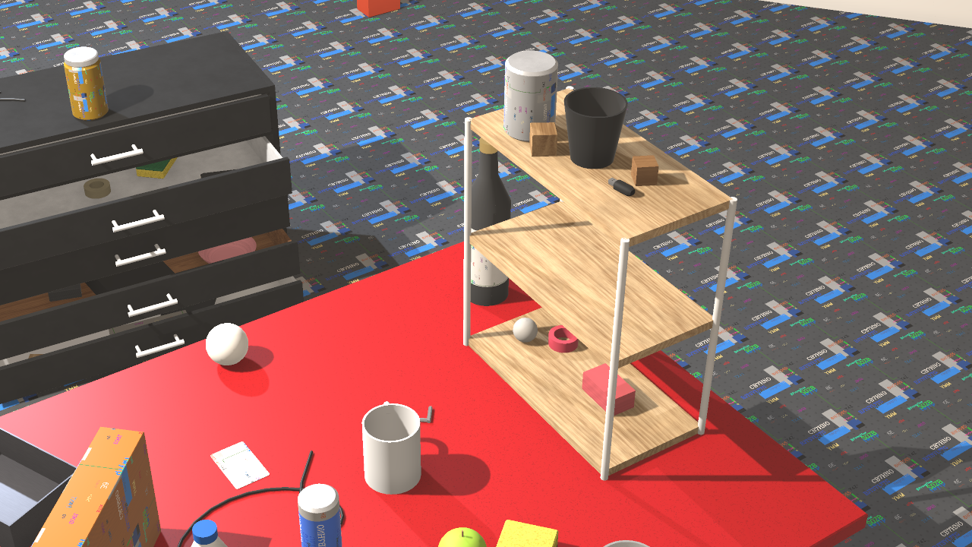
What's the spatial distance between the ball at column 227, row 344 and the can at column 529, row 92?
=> 0.6 m.
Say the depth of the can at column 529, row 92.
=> 1.9 m.
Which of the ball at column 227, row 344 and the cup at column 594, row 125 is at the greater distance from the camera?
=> The ball.
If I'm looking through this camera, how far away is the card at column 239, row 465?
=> 2.0 m.
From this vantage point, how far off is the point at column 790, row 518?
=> 2.0 m.
